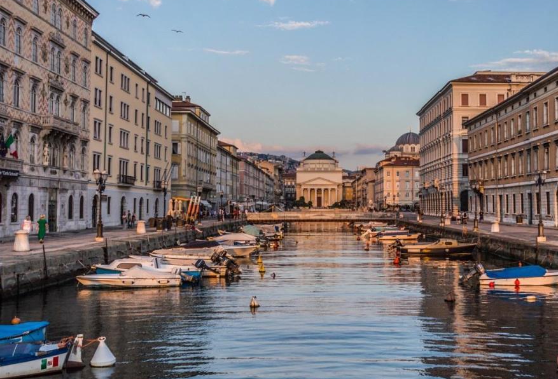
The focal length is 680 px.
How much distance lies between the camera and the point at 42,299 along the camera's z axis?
28612mm

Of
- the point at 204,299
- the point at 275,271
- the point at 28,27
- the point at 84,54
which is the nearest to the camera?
the point at 204,299

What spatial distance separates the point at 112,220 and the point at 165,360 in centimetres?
5514

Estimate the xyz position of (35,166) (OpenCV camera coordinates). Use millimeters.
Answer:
(-17917, -1687, 50937)

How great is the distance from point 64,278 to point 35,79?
73.5ft

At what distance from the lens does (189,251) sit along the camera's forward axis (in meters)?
46.5

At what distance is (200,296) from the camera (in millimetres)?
30542

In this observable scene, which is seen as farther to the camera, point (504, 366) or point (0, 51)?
point (0, 51)

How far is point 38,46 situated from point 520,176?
50.3 meters

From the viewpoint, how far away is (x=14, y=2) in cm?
4732

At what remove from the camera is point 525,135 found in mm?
71896

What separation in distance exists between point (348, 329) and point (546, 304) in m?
9.43

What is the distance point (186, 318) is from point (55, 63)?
122 ft

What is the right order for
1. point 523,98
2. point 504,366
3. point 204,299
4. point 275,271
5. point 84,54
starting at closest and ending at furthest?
point 504,366 → point 204,299 → point 275,271 → point 84,54 → point 523,98

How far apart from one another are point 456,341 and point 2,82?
122ft

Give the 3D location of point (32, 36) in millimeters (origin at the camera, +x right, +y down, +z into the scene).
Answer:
(-18115, -11265, 50479)

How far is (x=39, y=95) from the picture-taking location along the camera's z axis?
5181cm

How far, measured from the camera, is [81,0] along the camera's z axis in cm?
5932

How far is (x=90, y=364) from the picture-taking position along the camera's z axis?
16.9 meters

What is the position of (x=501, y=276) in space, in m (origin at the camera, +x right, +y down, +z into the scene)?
(10.38, 4.05, 31.25)

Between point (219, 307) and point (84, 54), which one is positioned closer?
point (219, 307)

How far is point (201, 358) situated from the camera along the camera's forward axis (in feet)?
58.3

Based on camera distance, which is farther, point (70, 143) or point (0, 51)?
point (70, 143)
